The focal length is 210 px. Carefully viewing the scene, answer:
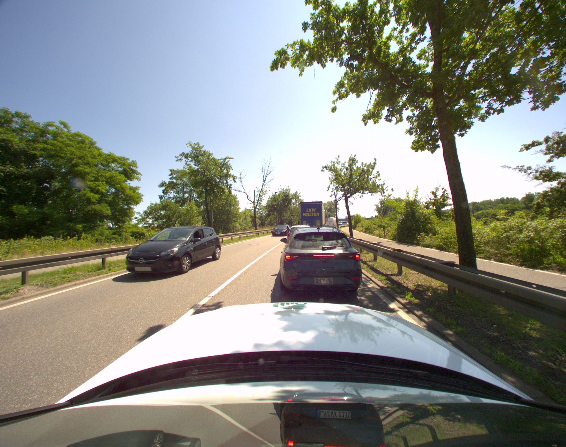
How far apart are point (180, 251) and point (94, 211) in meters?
17.0

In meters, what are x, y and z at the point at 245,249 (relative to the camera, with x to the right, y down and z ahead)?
(-2.56, 1.65, 13.12)

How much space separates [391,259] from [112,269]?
8.56 m

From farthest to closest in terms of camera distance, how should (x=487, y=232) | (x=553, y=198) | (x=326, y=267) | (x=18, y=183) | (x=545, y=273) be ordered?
(x=18, y=183)
(x=553, y=198)
(x=487, y=232)
(x=545, y=273)
(x=326, y=267)

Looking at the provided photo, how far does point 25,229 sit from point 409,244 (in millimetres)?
27513

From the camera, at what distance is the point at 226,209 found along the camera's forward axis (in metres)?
29.2

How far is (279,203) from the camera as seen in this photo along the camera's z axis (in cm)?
3876

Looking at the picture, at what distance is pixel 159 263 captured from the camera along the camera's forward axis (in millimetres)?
6597

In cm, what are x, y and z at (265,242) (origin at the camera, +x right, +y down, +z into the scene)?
(-177, 167, 1772)

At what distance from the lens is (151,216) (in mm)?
31850

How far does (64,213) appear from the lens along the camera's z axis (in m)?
17.0

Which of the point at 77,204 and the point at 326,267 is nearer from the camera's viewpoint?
the point at 326,267

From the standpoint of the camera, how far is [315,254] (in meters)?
4.04

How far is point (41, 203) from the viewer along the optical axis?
1947 centimetres

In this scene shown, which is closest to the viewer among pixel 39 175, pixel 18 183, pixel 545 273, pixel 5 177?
pixel 545 273

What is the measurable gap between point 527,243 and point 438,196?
40.0 ft

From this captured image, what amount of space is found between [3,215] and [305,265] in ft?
76.2

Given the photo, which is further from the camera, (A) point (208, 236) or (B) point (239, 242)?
(B) point (239, 242)

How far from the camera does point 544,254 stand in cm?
583

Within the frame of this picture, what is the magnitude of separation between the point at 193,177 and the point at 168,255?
468 inches

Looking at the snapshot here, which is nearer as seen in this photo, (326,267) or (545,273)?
(326,267)

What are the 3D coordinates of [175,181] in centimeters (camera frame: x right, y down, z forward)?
(-2220, -802, 4230)

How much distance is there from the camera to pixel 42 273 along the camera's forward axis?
6.33 meters
